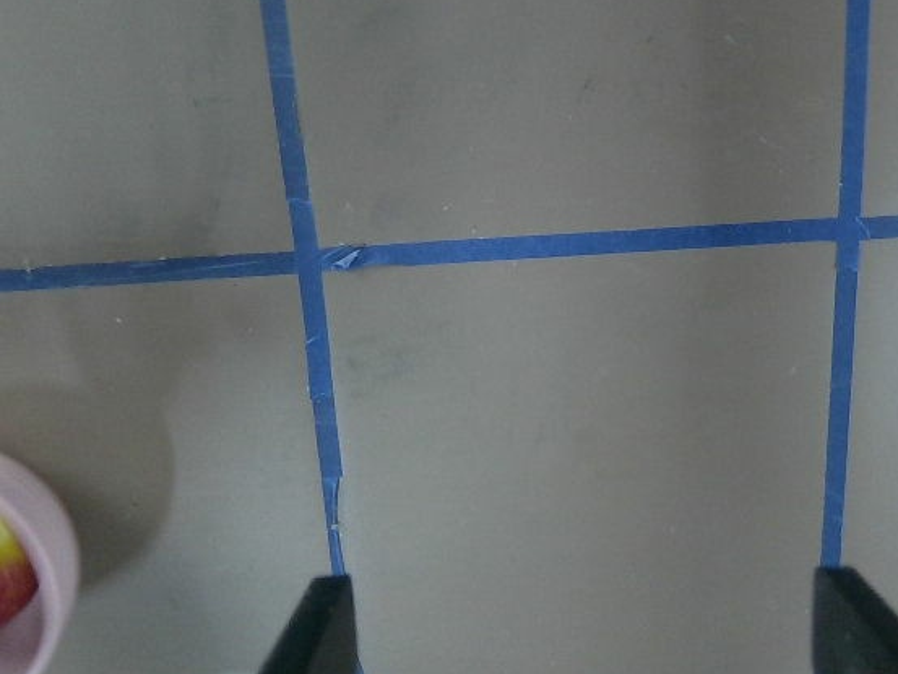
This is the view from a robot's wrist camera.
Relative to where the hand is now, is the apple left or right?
left
